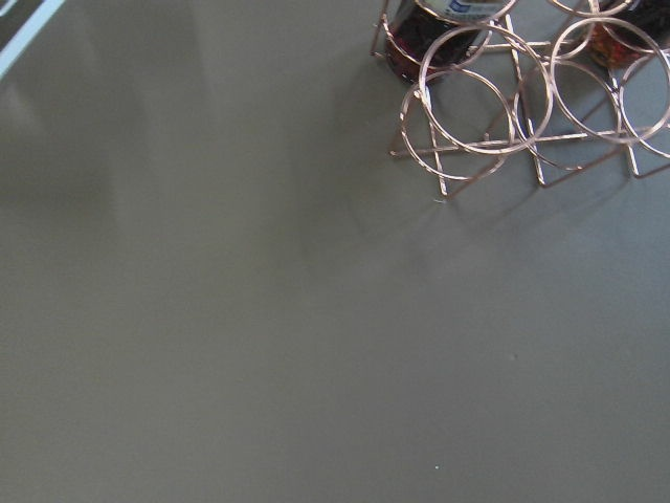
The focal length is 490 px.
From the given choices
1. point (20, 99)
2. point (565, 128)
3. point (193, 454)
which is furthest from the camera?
point (565, 128)

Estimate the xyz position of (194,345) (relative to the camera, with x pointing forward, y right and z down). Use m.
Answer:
(0.382, -0.111, 0.071)

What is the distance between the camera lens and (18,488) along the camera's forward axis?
35.9 centimetres

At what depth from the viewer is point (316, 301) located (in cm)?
39.4

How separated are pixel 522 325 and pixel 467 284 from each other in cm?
5.7

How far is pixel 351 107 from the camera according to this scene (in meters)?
0.420

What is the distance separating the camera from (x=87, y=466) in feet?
1.195

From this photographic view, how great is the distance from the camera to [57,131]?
0.397 meters

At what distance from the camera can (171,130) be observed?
40.4cm

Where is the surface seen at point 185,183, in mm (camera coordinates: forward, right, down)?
(399, -123, -58)

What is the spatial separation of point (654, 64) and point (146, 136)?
463 mm

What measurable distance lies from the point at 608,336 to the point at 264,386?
28.9cm

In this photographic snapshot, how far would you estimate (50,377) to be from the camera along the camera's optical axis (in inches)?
14.60

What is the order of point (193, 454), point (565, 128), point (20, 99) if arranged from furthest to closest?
point (565, 128), point (20, 99), point (193, 454)

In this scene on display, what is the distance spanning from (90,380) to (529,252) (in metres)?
0.368

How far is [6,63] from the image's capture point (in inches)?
15.77

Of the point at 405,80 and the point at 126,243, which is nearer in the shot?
the point at 126,243

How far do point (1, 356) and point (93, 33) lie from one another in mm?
273

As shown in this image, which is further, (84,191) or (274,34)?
(274,34)

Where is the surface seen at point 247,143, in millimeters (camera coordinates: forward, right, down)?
(408, -74, -93)

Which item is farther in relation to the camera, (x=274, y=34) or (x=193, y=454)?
(x=274, y=34)

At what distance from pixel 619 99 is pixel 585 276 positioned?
166 millimetres

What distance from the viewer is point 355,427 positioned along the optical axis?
0.383 m
